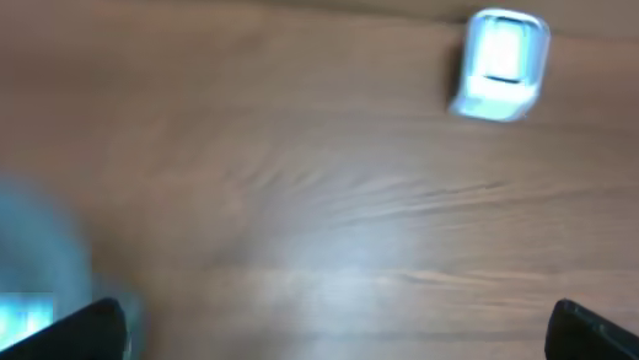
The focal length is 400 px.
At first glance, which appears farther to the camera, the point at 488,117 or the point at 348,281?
the point at 488,117

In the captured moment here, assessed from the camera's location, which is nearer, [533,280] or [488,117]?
[533,280]

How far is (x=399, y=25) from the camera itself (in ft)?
1.965

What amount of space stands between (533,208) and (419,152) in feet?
0.573

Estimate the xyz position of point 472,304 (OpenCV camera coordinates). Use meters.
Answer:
(0.191, 0.155, 0.491)

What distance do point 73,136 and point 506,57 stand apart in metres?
0.559

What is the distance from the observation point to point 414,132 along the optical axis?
55.0cm

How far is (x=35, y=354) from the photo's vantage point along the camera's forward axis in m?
0.071

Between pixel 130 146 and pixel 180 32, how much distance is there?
0.578ft

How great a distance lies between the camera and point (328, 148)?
1.735 feet

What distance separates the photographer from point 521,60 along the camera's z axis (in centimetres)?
51.5

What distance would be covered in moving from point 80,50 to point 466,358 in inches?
24.63

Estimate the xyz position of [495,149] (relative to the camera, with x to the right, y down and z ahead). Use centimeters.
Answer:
(25.0, -4.3, 55.7)

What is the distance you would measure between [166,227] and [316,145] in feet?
0.692

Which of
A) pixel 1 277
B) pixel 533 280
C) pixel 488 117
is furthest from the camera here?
pixel 488 117

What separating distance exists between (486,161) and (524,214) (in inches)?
3.44

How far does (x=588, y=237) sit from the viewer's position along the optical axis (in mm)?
534

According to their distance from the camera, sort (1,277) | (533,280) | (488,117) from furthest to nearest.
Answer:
(488,117) → (533,280) → (1,277)

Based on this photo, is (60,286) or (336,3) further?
(336,3)

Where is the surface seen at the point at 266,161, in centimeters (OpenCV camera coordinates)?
(-6.8, -2.4, 51.4)

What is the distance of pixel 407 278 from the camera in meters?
0.491

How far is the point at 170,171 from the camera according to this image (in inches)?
19.56

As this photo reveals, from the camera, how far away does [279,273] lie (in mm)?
476
